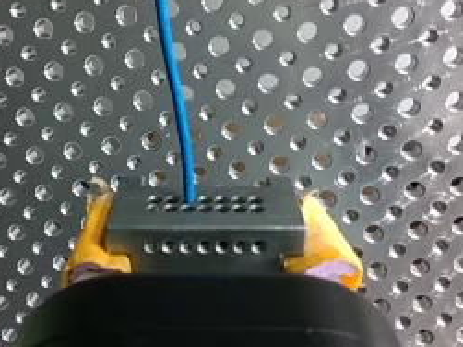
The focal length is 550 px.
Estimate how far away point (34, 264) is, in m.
0.297
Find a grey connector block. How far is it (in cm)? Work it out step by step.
Position in the image: (205, 213)
Opposite edges: (107, 226), (303, 226)
Apparent span = 303 − 107 = 196 px
Physical span ≈ 4.0 cm
Distance from the camera = focal length × physical span ÷ apparent span = 550 × 4.0 ÷ 196 = 11.2 cm
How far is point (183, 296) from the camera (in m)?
0.082
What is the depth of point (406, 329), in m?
0.283
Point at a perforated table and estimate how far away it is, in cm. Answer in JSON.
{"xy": [401, 89], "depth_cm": 25.0}
